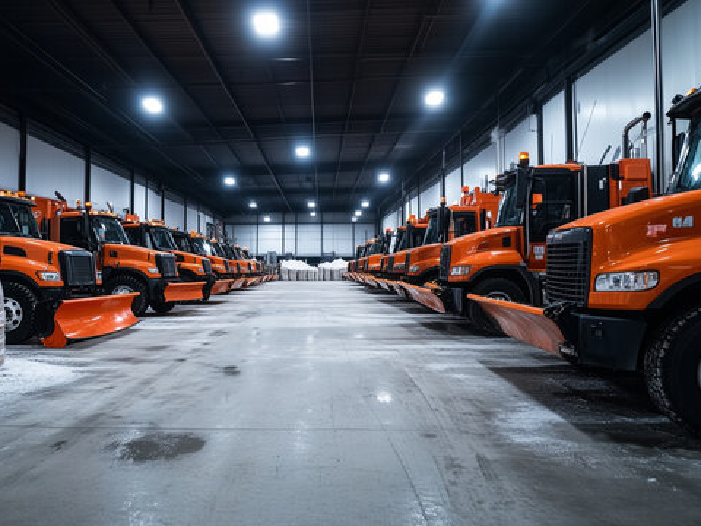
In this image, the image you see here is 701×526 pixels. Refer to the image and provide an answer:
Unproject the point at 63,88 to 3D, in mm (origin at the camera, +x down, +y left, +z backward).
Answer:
(-5548, 9124, -13641)

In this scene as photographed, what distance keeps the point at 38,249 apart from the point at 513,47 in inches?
488

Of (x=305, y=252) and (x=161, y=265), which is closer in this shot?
(x=161, y=265)

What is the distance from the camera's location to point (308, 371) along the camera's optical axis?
16.9ft

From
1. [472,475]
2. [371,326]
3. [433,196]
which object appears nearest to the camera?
[472,475]

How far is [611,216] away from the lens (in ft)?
12.7

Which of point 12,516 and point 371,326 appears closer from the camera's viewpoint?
point 12,516

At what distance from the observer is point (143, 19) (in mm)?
10478

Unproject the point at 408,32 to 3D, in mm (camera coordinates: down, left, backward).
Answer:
(-5966, -1458, -11916)

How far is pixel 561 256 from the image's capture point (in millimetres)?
4419

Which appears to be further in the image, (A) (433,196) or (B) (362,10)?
(A) (433,196)

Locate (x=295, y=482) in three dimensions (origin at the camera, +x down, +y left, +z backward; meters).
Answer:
(1.21, 0.31, -2.48)

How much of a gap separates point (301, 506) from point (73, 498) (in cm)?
118

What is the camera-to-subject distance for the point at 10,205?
286 inches

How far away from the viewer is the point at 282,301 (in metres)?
15.8

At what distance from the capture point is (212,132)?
1934cm

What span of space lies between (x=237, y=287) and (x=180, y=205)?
14.3 m

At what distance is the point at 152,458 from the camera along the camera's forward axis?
2730mm

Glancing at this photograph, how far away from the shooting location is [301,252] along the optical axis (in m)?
46.6

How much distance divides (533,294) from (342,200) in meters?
34.4

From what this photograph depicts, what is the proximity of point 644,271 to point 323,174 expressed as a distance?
27514 mm

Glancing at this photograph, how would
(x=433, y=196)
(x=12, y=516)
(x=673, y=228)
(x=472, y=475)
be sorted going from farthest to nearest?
1. (x=433, y=196)
2. (x=673, y=228)
3. (x=472, y=475)
4. (x=12, y=516)

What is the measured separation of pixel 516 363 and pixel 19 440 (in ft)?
17.2
